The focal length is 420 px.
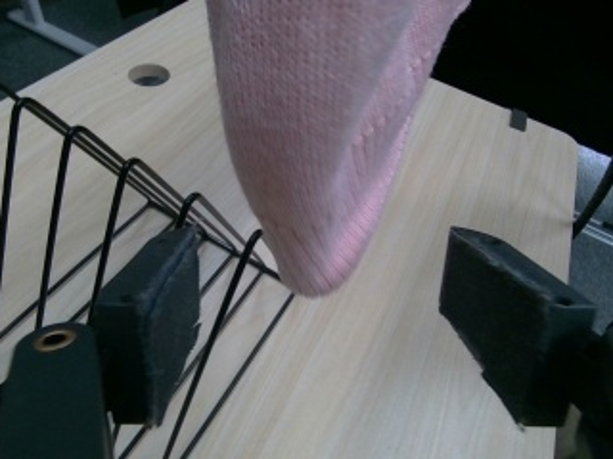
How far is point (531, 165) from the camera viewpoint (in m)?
0.525

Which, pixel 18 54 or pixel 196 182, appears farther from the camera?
pixel 18 54

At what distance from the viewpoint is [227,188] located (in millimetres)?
410

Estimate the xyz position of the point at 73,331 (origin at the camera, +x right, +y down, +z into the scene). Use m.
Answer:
(-0.038, 0.017, 0.065)

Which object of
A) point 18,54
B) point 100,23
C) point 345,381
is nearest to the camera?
point 345,381

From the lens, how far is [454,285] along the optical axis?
9.5 cm

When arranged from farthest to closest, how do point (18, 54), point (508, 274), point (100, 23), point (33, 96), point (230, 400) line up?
1. point (100, 23)
2. point (18, 54)
3. point (33, 96)
4. point (230, 400)
5. point (508, 274)

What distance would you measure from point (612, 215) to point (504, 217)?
1.407 m

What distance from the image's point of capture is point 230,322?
326mm

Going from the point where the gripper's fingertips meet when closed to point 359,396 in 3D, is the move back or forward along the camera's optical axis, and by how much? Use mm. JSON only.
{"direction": "forward", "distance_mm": 197}

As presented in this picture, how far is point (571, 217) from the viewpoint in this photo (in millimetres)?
479

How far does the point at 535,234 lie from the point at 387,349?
22.9 cm

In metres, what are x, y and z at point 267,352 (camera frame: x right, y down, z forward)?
(-0.030, 0.095, 0.317)

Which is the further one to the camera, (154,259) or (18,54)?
(18,54)

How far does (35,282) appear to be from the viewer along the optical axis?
31.3cm

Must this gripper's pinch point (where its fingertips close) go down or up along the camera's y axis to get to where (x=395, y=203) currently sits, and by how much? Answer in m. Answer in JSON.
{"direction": "up", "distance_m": 0.035}

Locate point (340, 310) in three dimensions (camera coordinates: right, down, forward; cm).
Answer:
(2.8, 6.8, 35.2)

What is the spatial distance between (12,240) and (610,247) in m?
1.693

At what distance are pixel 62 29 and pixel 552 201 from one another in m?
1.831

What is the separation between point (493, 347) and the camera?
0.271 feet

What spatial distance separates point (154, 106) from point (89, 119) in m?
0.071

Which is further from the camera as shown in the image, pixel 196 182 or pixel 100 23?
pixel 100 23

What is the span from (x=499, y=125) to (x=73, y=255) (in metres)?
0.532

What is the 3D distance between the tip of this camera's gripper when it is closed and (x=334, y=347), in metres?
0.234

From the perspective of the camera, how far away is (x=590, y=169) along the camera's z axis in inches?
63.15

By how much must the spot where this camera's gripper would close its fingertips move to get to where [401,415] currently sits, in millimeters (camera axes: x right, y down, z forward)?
(66, 130, 195)

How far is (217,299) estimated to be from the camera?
33.6cm
